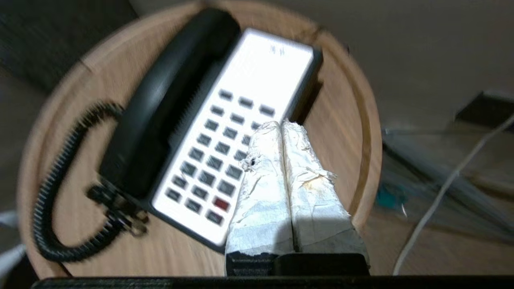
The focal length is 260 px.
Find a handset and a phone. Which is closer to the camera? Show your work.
Handset: pixel (138, 149), depth: about 21.5 cm
Phone: pixel (229, 80), depth: about 25.1 cm
Comparison: 21.5 < 25.1
Closer: handset
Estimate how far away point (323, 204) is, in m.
0.08
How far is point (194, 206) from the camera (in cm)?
22.2
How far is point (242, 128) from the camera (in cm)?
23.4
